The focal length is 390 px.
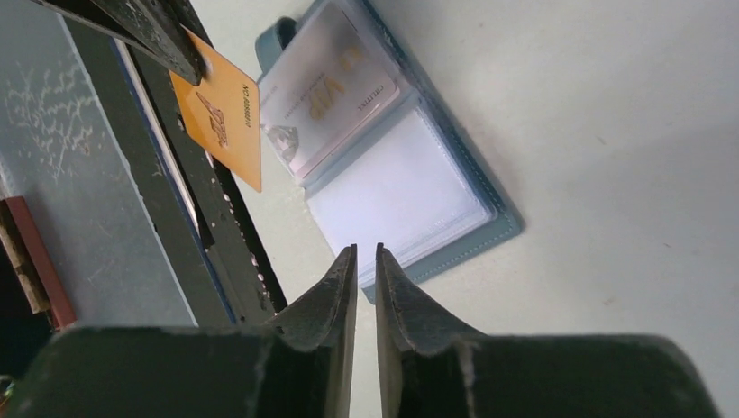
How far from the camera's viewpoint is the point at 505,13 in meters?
0.16

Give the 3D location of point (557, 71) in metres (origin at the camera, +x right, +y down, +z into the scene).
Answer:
(0.077, -0.056, 0.158)

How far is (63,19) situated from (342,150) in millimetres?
338

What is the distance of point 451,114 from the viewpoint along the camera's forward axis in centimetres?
18.7

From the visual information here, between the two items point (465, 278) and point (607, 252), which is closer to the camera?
point (607, 252)

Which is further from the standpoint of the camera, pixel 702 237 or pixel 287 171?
pixel 287 171

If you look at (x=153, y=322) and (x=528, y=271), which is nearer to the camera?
(x=528, y=271)

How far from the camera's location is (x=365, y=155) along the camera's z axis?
206mm

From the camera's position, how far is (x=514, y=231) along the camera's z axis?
18.2cm

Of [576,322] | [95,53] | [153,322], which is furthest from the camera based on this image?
[153,322]

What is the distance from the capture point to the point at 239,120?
0.16 m

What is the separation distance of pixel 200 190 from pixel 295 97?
0.475ft

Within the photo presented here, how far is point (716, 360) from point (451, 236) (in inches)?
4.56

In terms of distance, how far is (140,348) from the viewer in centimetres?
3.2

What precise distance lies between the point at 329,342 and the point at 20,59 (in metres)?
0.57

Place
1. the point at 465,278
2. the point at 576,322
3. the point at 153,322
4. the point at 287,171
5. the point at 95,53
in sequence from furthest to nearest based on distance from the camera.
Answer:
the point at 153,322 > the point at 95,53 > the point at 287,171 > the point at 465,278 > the point at 576,322

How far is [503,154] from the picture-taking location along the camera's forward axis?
0.18 m

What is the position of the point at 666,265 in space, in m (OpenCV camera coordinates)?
(0.120, 0.023, 0.155)

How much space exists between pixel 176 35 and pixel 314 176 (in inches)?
4.22

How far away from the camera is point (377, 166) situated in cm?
20.3

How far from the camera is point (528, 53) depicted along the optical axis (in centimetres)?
16.2

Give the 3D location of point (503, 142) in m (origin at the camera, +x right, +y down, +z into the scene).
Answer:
(0.061, -0.030, 0.177)

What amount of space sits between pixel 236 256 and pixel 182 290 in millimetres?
101
